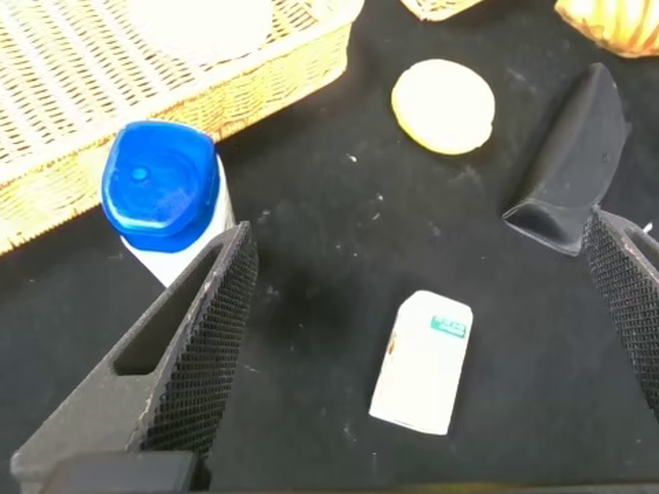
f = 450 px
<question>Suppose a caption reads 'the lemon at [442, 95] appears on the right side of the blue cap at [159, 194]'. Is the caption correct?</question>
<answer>yes</answer>
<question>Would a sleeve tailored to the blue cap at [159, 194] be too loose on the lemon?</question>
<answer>no</answer>
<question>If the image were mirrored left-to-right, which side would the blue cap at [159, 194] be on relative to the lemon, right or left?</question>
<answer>right</answer>
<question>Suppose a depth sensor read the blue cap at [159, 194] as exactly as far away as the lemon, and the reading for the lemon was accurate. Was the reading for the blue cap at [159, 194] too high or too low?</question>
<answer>too high</answer>
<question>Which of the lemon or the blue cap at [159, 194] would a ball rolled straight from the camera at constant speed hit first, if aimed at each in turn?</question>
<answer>the blue cap</answer>
